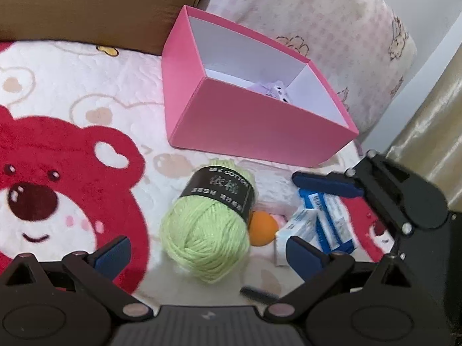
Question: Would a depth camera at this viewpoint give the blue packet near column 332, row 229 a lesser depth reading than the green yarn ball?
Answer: No.

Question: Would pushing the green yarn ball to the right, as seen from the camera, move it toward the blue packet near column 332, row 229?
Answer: Yes.

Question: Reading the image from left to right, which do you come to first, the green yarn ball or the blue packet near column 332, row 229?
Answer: The green yarn ball.

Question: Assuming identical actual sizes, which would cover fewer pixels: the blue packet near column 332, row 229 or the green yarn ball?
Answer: The blue packet.

